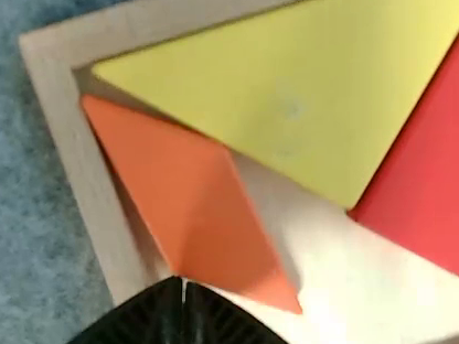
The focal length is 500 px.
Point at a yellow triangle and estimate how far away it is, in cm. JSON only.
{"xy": [316, 100], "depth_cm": 11.3}
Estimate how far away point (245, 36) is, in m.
0.110
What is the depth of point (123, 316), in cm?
10.4
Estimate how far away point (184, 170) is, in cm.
11.5
